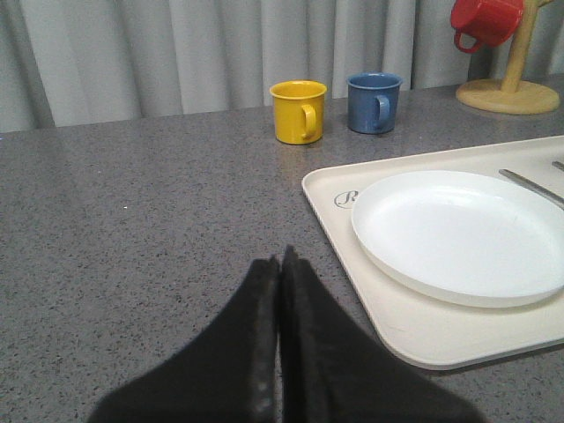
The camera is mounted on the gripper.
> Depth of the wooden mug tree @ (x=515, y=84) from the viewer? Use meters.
0.703
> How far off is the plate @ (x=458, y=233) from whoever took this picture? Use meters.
0.393
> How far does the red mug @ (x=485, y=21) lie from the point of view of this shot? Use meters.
0.620
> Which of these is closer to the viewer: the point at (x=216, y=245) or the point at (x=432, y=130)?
point at (x=216, y=245)
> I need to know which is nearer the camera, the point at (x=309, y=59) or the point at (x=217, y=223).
point at (x=217, y=223)
